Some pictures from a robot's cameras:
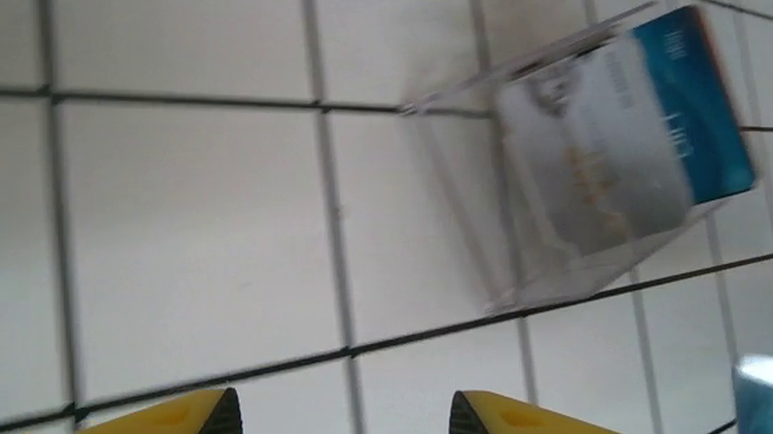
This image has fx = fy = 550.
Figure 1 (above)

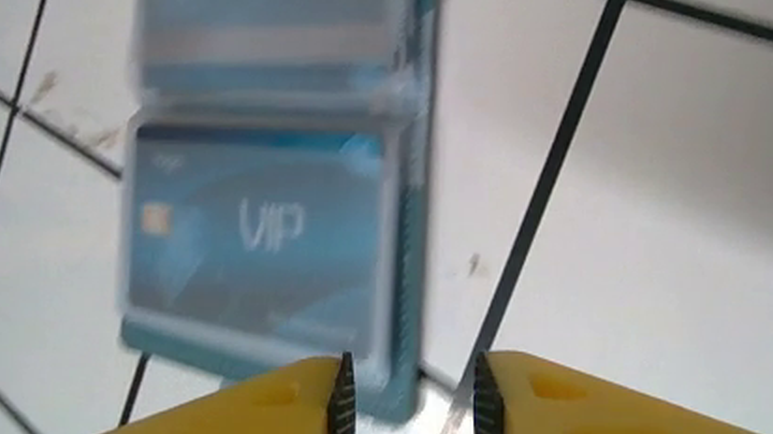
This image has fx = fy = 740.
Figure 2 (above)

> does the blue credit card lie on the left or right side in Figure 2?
left
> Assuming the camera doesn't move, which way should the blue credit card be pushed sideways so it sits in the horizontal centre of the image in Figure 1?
left
